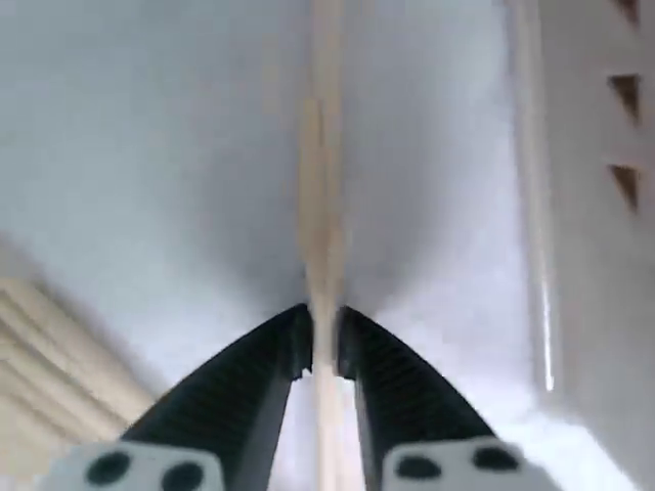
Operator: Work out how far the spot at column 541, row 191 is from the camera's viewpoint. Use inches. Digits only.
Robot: 4.8
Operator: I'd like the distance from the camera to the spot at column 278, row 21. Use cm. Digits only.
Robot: 10.6
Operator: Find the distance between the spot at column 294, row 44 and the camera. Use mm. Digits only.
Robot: 108
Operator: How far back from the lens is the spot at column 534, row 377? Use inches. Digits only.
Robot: 5.6
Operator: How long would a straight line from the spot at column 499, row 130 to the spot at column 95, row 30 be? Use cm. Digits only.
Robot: 9.8
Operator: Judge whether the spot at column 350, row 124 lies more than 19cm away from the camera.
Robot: no
